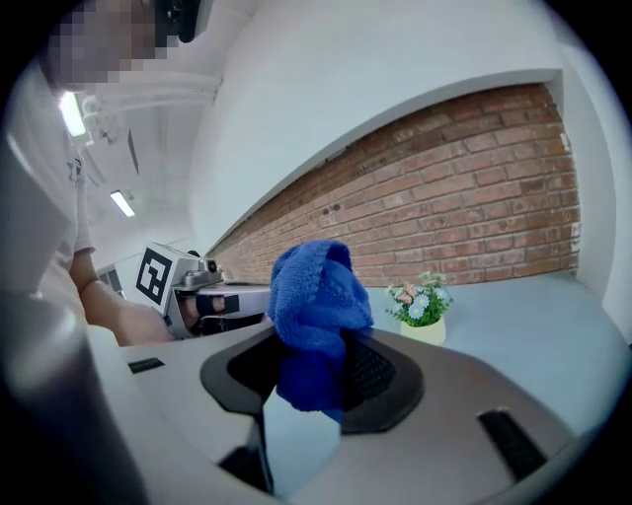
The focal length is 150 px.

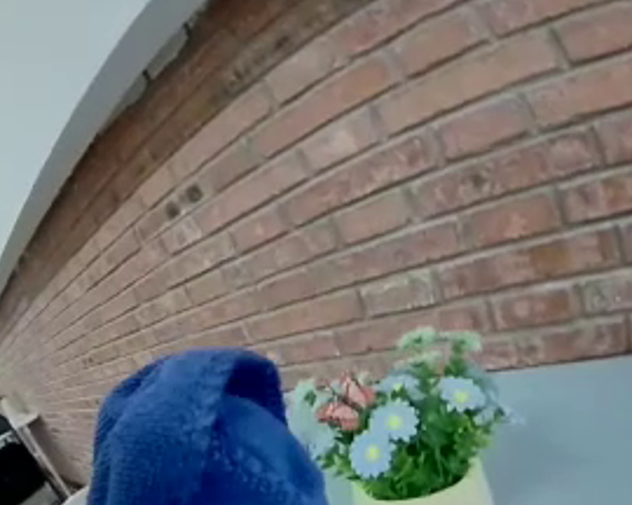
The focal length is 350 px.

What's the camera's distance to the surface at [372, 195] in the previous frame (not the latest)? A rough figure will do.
Around 60 centimeters.
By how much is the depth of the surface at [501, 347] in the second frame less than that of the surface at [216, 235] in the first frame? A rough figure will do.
134 centimeters.
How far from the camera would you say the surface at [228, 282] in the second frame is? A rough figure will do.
Around 69 centimeters.
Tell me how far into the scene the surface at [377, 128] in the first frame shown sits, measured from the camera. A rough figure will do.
Around 48 centimeters.
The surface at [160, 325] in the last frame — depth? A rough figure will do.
Around 82 centimeters.
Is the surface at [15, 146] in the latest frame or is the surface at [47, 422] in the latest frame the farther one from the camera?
The surface at [47, 422] in the latest frame.
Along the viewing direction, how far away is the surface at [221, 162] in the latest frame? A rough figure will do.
Around 63 centimeters.
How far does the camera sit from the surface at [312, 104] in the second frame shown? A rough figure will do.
Around 54 centimeters.
